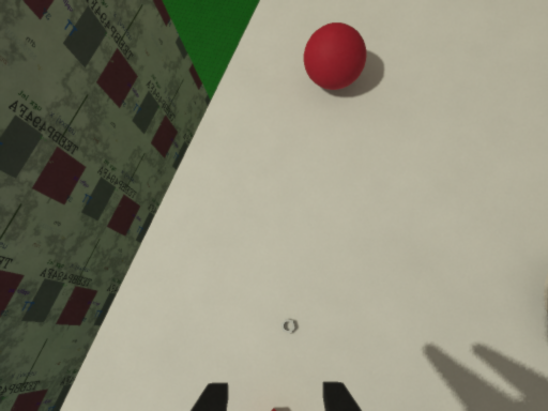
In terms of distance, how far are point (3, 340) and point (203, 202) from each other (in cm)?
55.3

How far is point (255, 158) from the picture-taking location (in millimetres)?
338

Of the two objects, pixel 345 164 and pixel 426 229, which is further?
pixel 345 164

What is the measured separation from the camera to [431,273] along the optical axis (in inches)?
11.12

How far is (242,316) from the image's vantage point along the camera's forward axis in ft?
0.954

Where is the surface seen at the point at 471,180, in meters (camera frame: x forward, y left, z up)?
(0.304, -0.165, 0.021)

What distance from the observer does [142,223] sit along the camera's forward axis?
0.919 metres

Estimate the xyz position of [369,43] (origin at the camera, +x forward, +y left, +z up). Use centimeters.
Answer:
(36.6, -9.7, 16.4)

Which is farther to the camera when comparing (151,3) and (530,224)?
(151,3)

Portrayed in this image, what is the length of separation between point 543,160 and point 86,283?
32.22 inches

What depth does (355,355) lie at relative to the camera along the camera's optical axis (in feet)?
0.885

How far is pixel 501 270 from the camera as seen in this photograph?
0.276 m

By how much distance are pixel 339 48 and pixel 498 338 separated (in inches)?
10.01

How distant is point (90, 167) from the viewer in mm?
698

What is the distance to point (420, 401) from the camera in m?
0.254

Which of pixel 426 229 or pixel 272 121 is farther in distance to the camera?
pixel 272 121

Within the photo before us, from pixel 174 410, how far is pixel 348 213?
0.205 m
